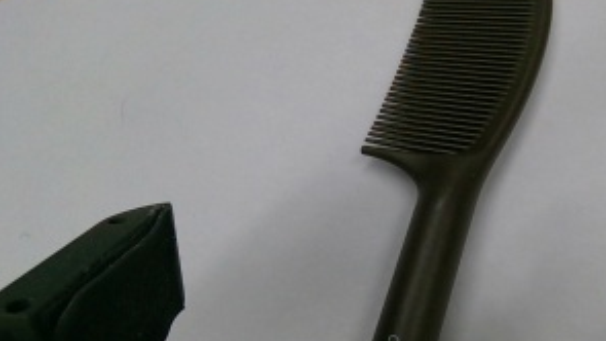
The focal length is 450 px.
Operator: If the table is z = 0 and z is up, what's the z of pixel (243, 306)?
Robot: Around 0 millimetres.
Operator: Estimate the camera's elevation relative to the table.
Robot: Around 150 millimetres.
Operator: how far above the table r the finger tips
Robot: Around 44 millimetres.
